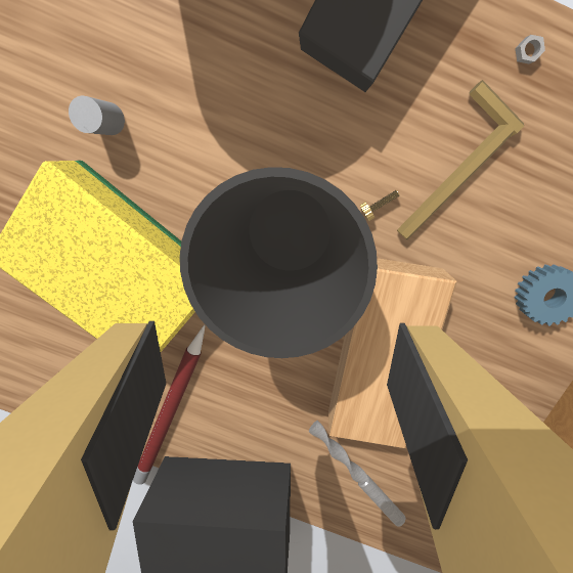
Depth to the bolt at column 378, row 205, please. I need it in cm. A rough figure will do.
~20 cm

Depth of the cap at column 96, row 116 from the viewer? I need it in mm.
~176 mm

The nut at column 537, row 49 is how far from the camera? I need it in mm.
~173 mm

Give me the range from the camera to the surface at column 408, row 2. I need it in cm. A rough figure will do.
~15 cm

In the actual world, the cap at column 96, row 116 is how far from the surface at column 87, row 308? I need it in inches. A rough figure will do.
~4 in

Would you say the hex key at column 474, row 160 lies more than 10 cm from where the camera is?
yes

